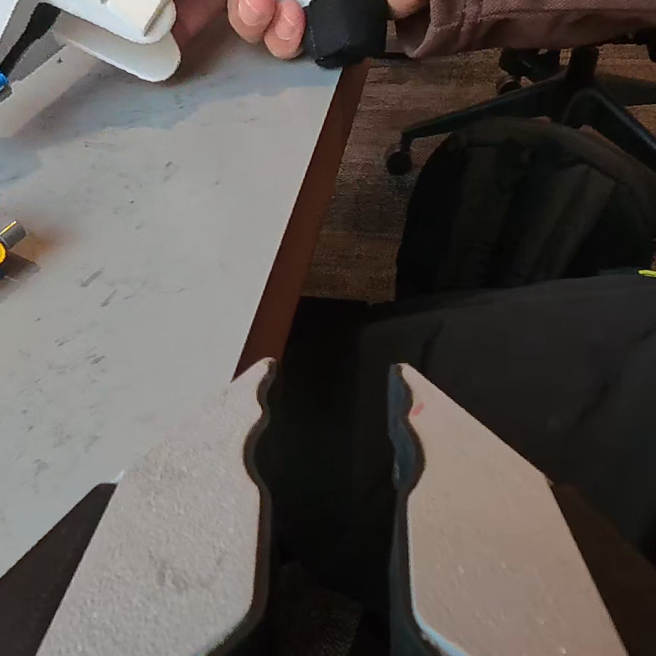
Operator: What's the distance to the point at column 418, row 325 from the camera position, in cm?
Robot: about 31.3 cm
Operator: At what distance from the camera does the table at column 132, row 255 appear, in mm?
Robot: about 206 mm
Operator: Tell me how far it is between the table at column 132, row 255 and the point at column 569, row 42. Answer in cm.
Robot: about 20.8 cm
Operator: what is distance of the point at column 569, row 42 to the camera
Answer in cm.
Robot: about 27.5 cm
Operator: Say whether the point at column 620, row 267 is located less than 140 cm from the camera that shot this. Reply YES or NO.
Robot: YES
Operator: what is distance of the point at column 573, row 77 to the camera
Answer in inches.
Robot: about 46.1 in
